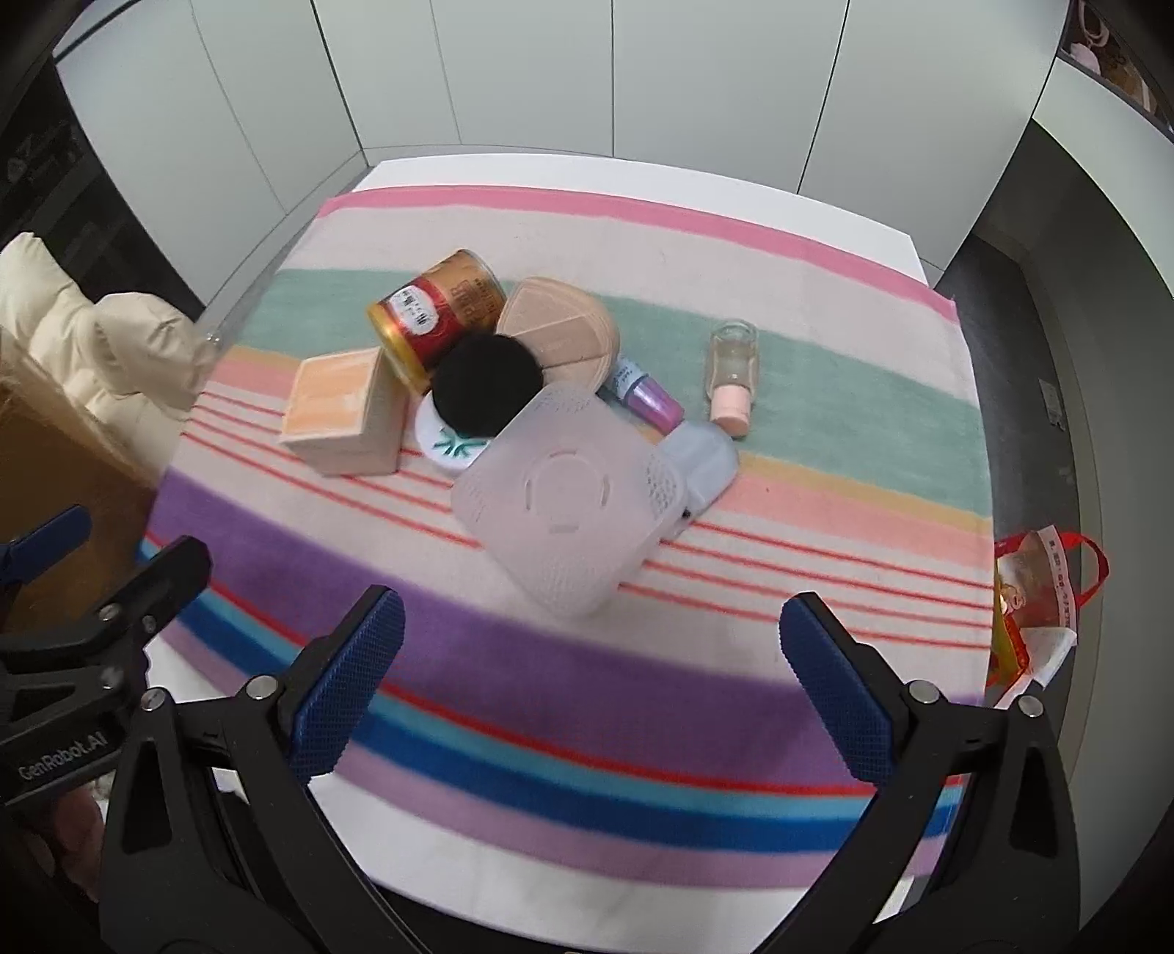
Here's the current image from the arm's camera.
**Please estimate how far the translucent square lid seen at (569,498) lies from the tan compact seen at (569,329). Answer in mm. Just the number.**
79

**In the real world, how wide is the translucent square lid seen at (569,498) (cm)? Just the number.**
8

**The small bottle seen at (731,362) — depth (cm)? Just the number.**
22

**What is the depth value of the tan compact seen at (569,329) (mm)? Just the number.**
204

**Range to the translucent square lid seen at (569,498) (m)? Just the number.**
0.18

